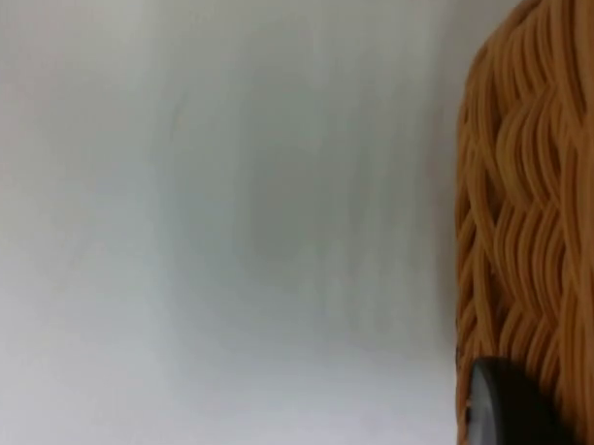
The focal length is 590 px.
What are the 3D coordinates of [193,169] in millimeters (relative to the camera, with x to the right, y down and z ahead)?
(-35, -18, 204)

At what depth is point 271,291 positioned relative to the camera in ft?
0.706

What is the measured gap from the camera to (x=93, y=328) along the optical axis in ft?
0.652

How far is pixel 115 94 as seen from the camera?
195mm

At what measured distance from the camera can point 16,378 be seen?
0.634 feet

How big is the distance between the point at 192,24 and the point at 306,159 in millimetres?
59

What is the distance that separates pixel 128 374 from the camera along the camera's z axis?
0.667 ft

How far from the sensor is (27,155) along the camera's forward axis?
0.189 m

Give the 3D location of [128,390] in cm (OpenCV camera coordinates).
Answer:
(-5.7, 5.7, 20.4)

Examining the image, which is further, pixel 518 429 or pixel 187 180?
pixel 187 180

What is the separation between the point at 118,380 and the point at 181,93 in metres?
0.099

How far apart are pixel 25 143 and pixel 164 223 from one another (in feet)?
0.160

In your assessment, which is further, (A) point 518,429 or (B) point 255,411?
(B) point 255,411

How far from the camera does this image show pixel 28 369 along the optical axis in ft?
0.637

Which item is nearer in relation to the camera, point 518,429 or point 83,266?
point 518,429

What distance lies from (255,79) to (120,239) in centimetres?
7.1

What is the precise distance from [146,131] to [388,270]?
0.335 ft

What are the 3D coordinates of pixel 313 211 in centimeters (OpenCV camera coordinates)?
(0.6, -0.4, 21.7)

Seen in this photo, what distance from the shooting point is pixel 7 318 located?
0.191m

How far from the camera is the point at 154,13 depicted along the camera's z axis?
0.646 ft

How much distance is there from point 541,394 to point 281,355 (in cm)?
11.2
